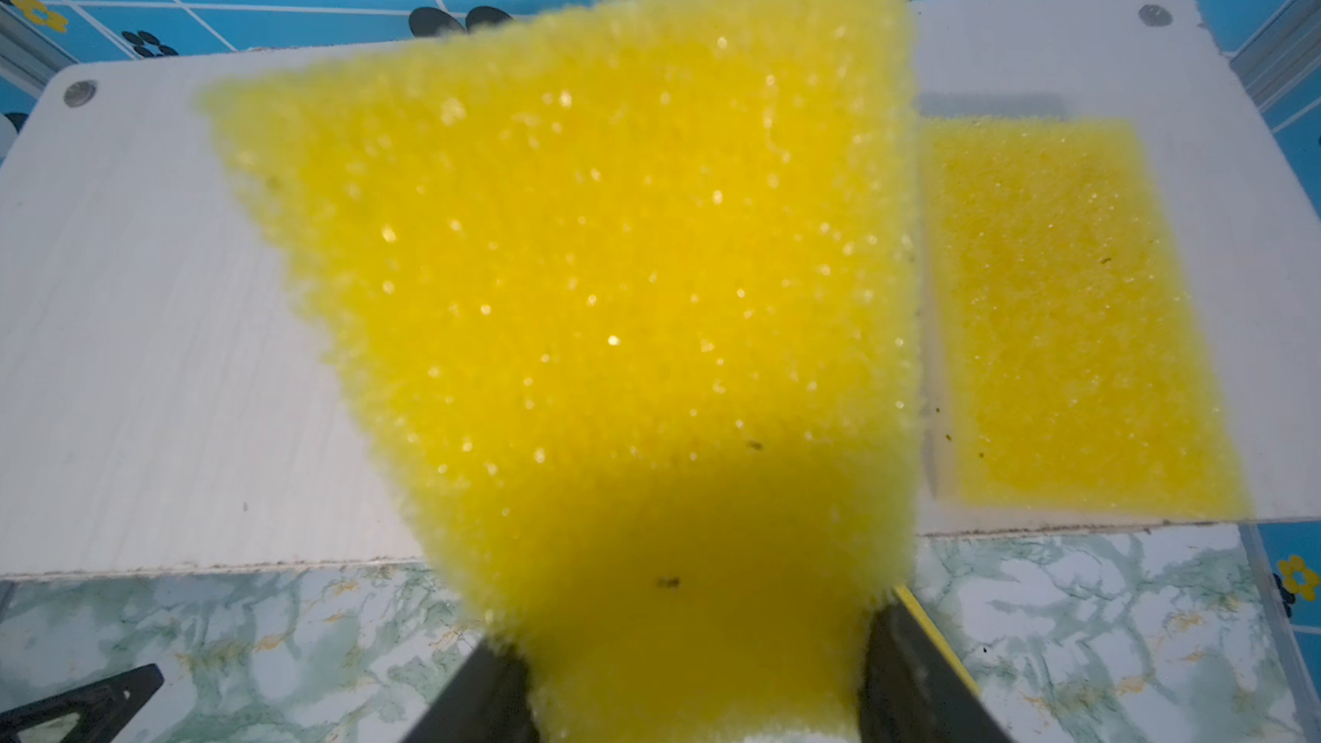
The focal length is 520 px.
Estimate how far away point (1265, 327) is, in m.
0.164
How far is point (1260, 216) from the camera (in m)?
0.179
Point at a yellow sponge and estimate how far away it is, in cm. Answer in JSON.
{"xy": [1086, 404], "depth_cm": 13.8}
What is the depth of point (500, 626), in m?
0.072
